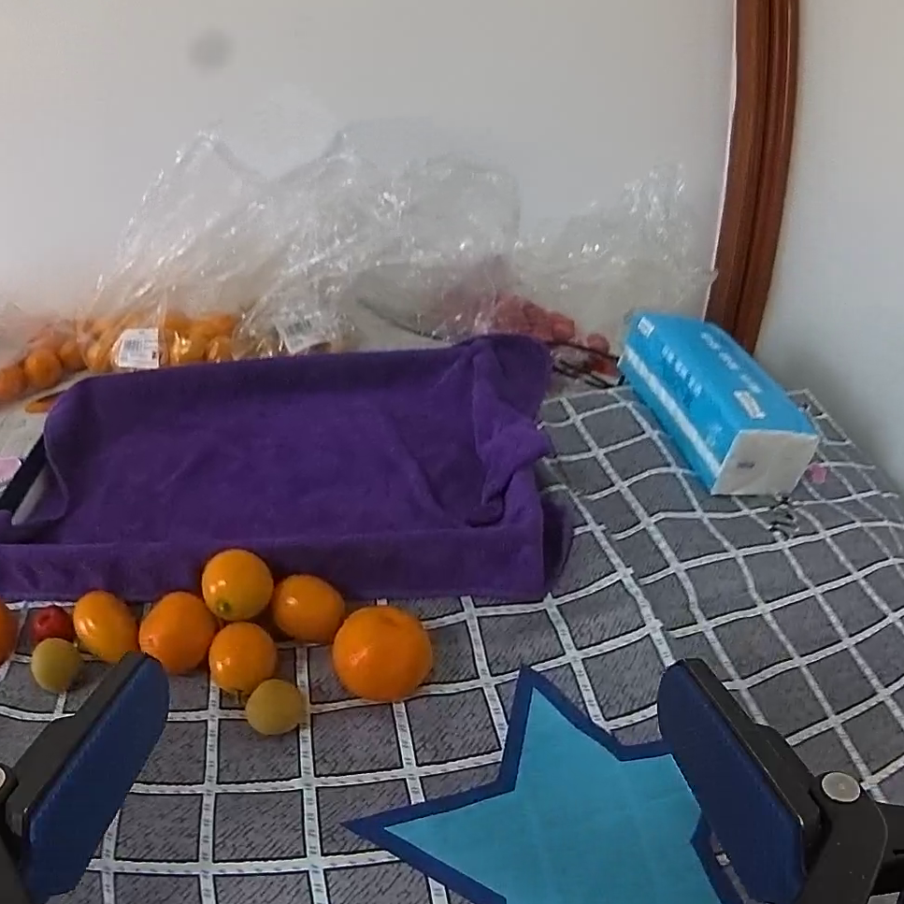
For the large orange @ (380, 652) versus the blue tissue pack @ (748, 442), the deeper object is the blue tissue pack.
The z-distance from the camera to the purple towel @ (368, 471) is 36.4 centimeters.
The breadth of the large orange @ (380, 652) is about 4.3 centimeters.
